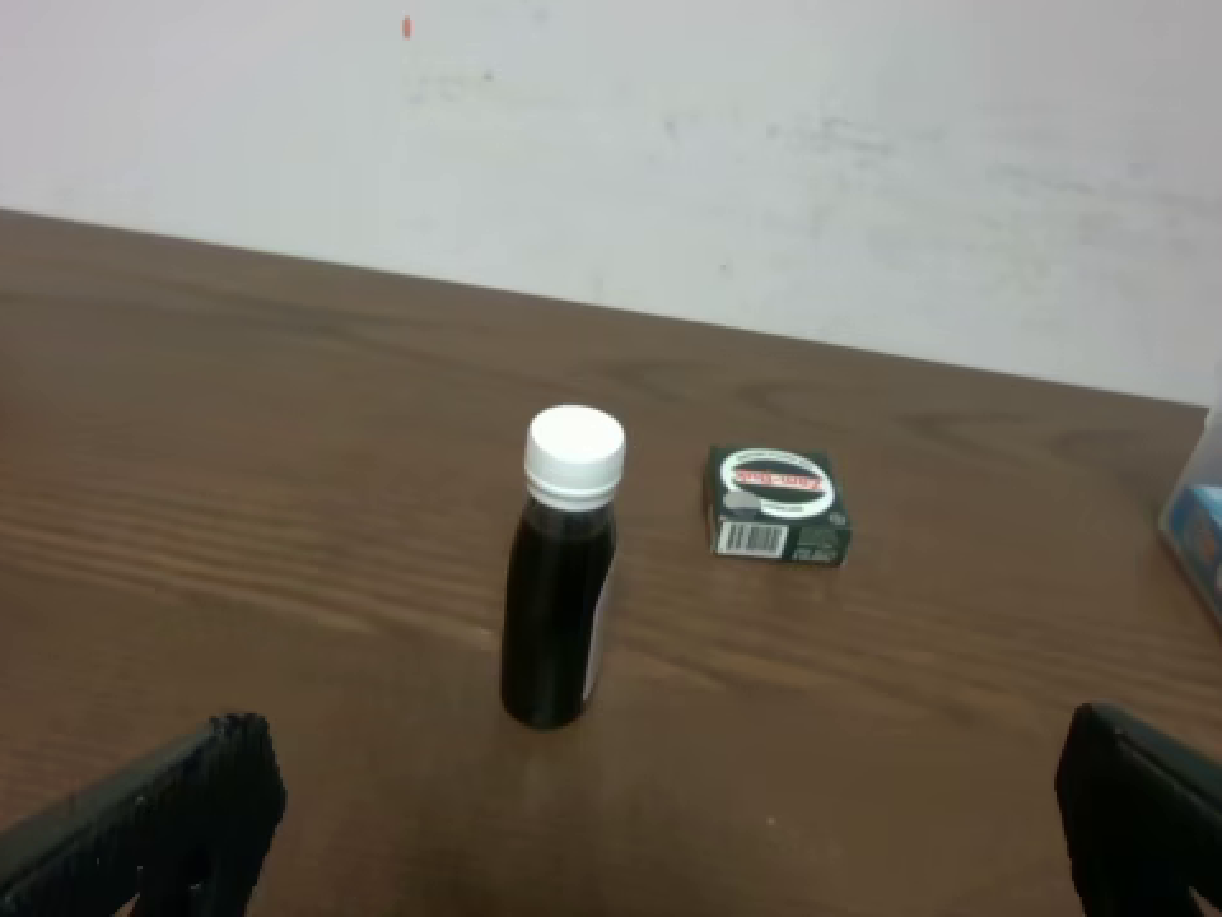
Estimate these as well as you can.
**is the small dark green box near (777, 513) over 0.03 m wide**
Yep

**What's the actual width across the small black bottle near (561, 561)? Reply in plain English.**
Best guess: 0.031 m.

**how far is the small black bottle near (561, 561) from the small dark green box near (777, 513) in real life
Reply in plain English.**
About 0.149 m.

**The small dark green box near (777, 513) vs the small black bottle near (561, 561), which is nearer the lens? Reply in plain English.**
The small black bottle is in front.

